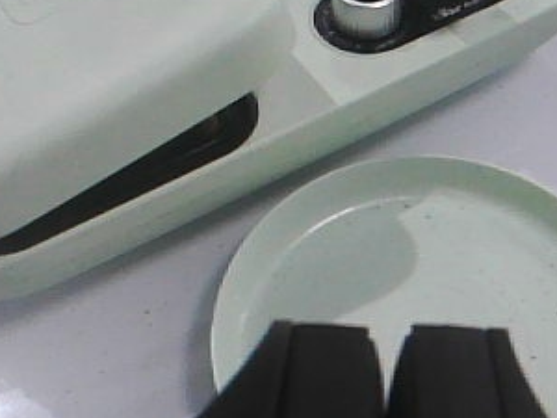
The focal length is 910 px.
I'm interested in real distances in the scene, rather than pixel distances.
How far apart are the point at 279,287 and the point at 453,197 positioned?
0.315ft

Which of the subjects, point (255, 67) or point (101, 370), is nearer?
point (255, 67)

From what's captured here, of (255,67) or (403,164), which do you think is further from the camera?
(403,164)

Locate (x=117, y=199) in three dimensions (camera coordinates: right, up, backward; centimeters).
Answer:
(-6.4, 0.4, -38.0)

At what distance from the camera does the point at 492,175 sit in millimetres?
426

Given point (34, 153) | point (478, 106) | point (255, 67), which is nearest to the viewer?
point (34, 153)

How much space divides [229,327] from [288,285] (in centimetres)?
3.6

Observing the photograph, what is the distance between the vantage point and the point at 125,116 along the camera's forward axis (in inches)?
13.79

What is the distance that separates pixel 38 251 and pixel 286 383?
285 mm

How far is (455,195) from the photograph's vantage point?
43.5cm

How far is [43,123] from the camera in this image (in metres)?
0.343

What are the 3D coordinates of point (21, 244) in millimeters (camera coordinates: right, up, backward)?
(-98, -13, -369)

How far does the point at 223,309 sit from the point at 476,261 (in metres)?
0.118

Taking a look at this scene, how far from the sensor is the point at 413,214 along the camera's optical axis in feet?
1.419

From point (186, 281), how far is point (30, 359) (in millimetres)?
72

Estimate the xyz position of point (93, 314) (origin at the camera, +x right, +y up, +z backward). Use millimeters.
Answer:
(-80, -46, -417)

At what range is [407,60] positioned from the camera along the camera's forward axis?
421 mm

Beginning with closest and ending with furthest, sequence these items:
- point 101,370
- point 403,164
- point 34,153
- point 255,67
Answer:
point 34,153 < point 255,67 < point 101,370 < point 403,164

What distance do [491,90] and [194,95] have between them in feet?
0.639

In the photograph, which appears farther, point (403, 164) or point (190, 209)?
point (403, 164)

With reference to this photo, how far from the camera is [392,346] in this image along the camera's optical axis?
39.2cm

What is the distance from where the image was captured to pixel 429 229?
42.7 cm

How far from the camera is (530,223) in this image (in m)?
0.422
